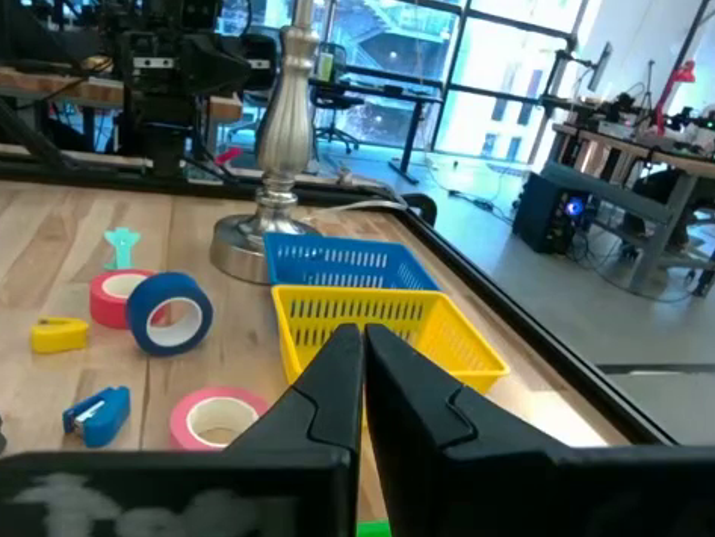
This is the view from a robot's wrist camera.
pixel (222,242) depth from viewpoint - 51 centimeters
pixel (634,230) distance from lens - 350 centimeters
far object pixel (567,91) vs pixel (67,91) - pixel (567,91)
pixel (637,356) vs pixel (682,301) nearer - pixel (637,356)
